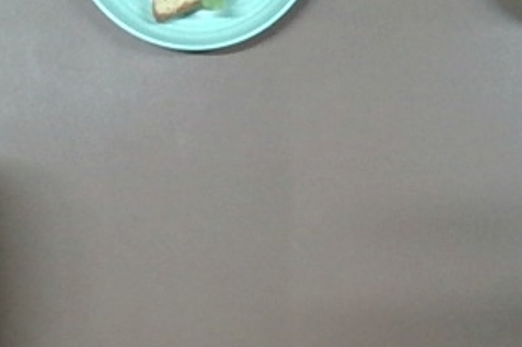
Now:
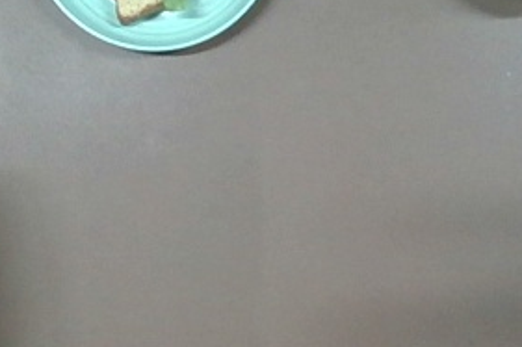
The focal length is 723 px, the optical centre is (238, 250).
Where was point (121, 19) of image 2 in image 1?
[157, 16]
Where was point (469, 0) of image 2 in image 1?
[508, 10]
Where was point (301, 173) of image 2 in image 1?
[333, 178]
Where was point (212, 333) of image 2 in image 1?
[236, 336]
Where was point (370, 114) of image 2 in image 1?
[404, 120]
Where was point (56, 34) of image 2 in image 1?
[89, 29]
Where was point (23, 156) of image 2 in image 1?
[50, 152]
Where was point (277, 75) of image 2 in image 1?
[312, 78]
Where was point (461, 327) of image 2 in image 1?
[487, 338]
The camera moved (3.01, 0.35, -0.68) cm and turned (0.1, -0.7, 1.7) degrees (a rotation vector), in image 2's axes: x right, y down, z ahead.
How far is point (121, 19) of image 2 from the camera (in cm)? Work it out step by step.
Match in image 1: (157, 16)
Lens distortion: small
With the camera's turn undone = (157, 16) rotated by (-0.1, 0.7, -1.7) degrees = (159, 20)
Shift in x = 159 − 121 = 38 px
Pixels from centre = 159 − 238 = -79 px
Depth = (focal length × move right − pixels from centre × move ahead) ÷ shift = (723 × 3.01 − (-79) × (-0.68)) ÷ 38 = (2176.23 − 53.72) ÷ 38 = 2122.51 ÷ 38 = 55.9 cm
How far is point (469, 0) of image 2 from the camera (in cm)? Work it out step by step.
Match in image 1: (508, 10)
Lens distortion: small
With the camera's turn undone = (508, 10) rotated by (-0.1, 0.7, -1.7) degrees = (511, 2)
Shift in x = 511 − 469 = 42 px
Pixels from centre = 511 − 238 = 273 px
Depth = (focal length × move right − pixels from centre × move ahead) ÷ shift = (723 × 3.01 − 273 × (-0.68)) ÷ 42 = (2176.23 − (-185.64)) ÷ 42 = 2361.87 ÷ 42 = 56.2 cm
